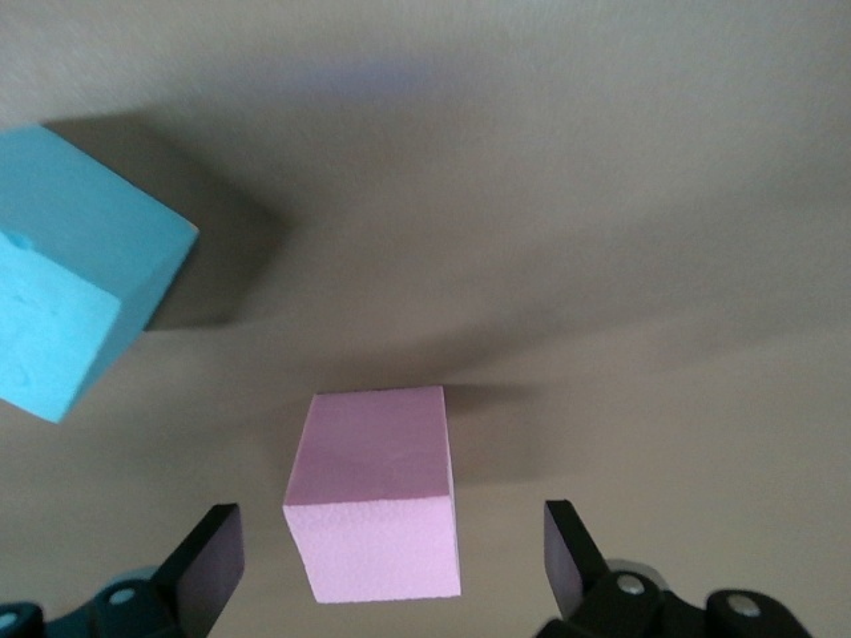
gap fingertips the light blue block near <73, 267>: 0.117 m.
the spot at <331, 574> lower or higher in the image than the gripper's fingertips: Lower.
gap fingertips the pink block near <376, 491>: 0.017 m.
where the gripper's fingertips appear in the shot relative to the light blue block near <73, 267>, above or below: Below.
